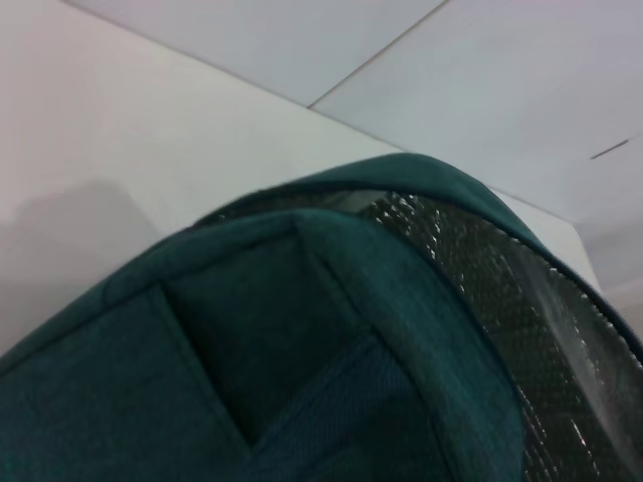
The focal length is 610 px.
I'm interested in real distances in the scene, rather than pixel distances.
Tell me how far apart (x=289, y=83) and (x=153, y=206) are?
176 mm

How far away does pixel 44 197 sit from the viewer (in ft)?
1.016

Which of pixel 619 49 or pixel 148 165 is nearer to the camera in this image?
pixel 148 165

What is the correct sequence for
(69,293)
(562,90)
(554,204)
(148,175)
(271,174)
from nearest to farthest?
1. (69,293)
2. (148,175)
3. (271,174)
4. (562,90)
5. (554,204)

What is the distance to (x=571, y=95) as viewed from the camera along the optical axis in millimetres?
569

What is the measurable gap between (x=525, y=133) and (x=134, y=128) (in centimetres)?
41.1

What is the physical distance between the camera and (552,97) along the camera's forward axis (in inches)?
22.28

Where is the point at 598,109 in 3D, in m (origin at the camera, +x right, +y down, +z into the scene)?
(0.276, -0.131, 0.603)

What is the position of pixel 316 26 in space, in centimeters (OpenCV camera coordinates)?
(0.1, -15.0, 42.4)

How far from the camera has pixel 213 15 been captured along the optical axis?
0.400 meters

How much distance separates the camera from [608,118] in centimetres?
62.3

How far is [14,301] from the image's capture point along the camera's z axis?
0.278 m

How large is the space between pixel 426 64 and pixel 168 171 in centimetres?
23.0

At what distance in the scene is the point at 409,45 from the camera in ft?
1.513

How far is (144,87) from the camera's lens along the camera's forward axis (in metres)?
0.393

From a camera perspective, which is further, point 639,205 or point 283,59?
point 639,205

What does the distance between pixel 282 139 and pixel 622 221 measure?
68.3 centimetres
